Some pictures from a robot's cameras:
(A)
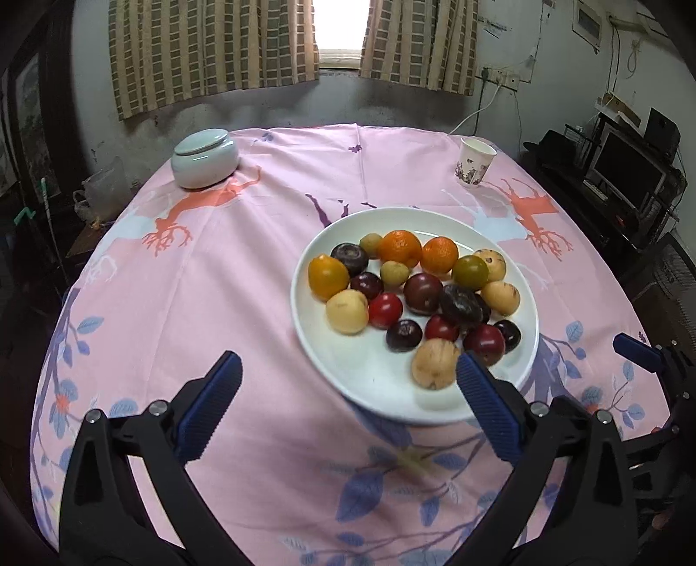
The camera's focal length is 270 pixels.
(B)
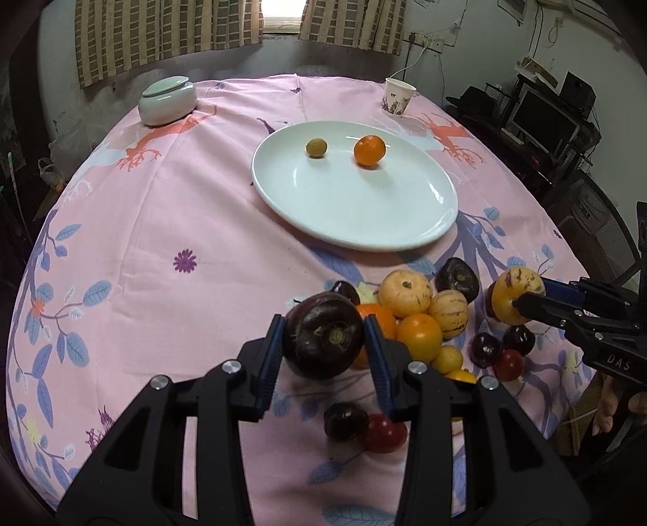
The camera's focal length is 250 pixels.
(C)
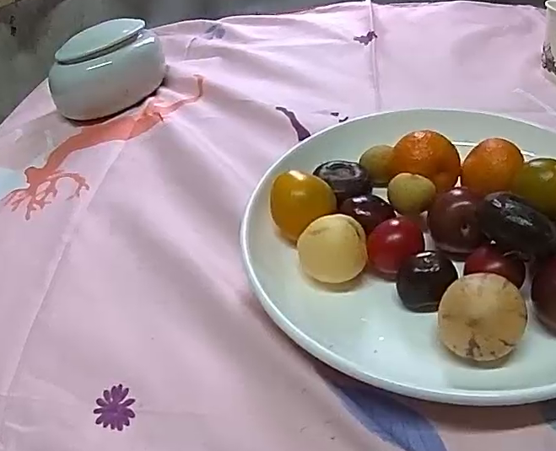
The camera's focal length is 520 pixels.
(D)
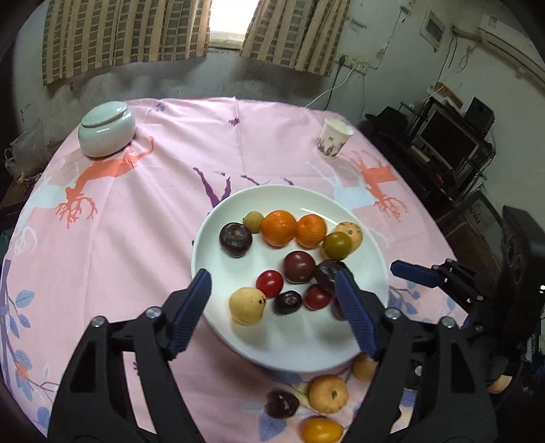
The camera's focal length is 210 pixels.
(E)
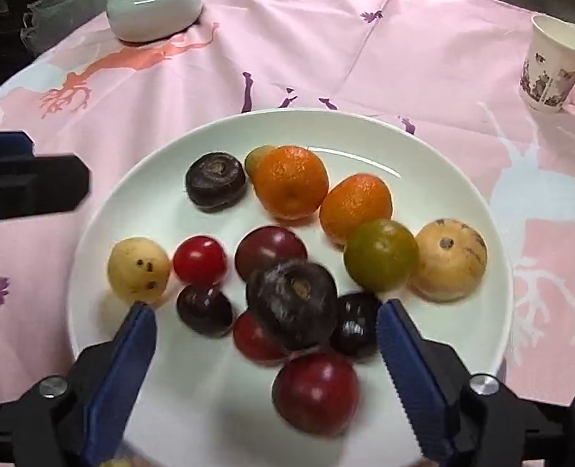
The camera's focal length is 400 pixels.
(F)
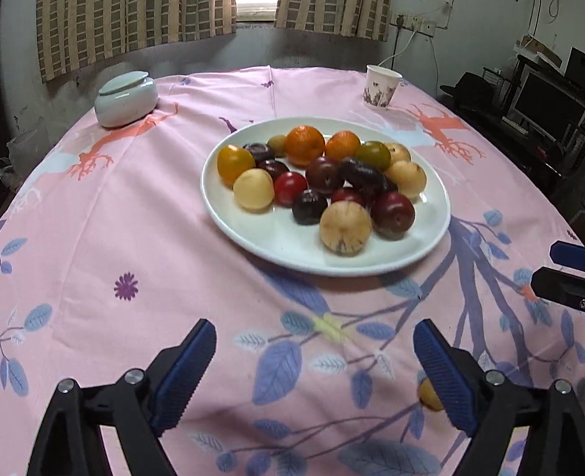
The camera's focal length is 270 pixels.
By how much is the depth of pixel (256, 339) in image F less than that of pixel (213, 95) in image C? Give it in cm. 35.2 centimetres
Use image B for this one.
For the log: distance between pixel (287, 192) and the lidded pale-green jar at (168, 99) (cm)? 36.9 centimetres
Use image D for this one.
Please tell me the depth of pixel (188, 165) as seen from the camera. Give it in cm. 33.4 centimetres
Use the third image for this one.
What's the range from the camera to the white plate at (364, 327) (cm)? 25.9 centimetres
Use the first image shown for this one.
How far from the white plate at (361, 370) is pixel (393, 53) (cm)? 103.2 centimetres
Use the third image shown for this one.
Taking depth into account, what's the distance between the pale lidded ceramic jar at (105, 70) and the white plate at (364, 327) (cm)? 41.5 centimetres
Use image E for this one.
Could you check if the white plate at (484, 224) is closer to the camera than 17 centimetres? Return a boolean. False
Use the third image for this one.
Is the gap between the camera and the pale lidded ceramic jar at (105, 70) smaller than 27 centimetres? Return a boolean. False
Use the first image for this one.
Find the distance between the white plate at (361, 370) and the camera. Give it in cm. 21.7 centimetres
